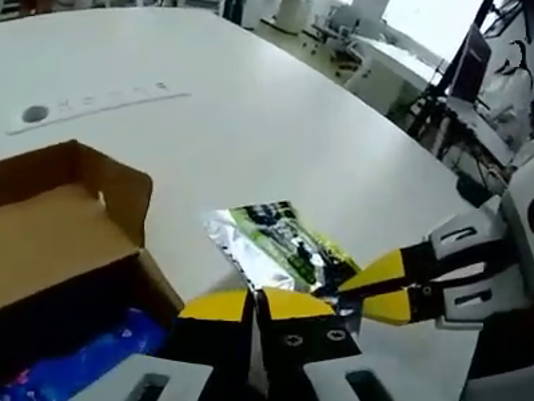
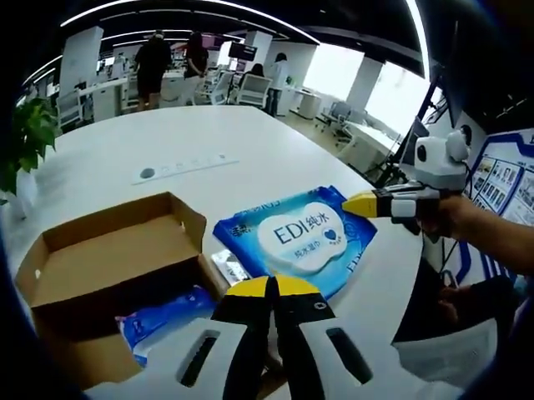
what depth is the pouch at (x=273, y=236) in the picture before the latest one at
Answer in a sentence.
From where the picture was taken, the pouch at (x=273, y=236) in the picture before the latest one is about 20.0 cm away.
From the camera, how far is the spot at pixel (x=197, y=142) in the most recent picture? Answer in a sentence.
Along the camera's viewing axis, the spot at pixel (x=197, y=142) in the most recent picture is 50.7 cm out.
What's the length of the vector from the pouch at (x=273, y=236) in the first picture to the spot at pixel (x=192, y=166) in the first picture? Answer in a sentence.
From the pouch at (x=273, y=236) in the first picture to the spot at pixel (x=192, y=166) in the first picture it is 16.2 cm.
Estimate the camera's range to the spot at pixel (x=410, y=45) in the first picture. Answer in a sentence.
Seen from the camera, the spot at pixel (x=410, y=45) in the first picture lies at a depth of 363.6 cm.
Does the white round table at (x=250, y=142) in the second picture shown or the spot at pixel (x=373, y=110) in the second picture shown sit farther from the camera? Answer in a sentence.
Of the white round table at (x=250, y=142) in the second picture shown and the spot at pixel (x=373, y=110) in the second picture shown, the camera is farther from the spot at pixel (x=373, y=110) in the second picture shown.
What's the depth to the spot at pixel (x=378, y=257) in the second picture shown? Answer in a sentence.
The depth at the spot at pixel (x=378, y=257) in the second picture shown is 34.9 cm.
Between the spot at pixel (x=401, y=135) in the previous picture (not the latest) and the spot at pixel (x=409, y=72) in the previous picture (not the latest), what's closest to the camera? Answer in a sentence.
The spot at pixel (x=401, y=135) in the previous picture (not the latest) and the spot at pixel (x=409, y=72) in the previous picture (not the latest) differ in depth, and the closer of them is the spot at pixel (x=401, y=135) in the previous picture (not the latest).
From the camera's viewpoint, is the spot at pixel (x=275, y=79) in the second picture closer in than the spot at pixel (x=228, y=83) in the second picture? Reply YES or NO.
NO
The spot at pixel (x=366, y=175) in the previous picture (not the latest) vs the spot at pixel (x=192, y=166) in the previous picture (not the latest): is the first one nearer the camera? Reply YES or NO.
NO
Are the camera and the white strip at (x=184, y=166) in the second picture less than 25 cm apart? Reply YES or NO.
NO
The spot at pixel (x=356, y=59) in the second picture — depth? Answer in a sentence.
The distance between the camera and the spot at pixel (x=356, y=59) in the second picture comes out to 340.7 cm.
